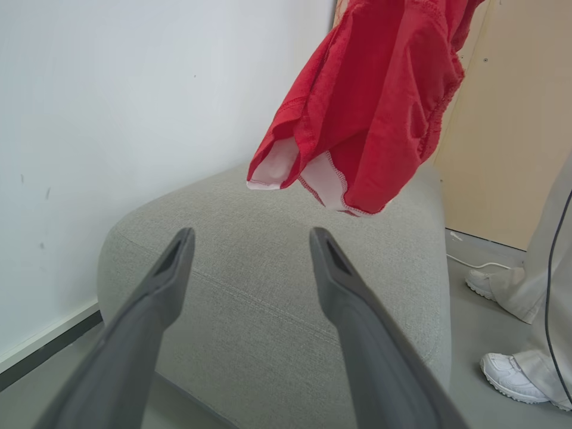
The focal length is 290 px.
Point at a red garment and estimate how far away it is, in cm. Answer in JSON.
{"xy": [354, 131], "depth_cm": 26.2}
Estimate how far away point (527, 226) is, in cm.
122.5
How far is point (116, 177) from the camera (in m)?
0.60
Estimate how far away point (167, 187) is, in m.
0.75
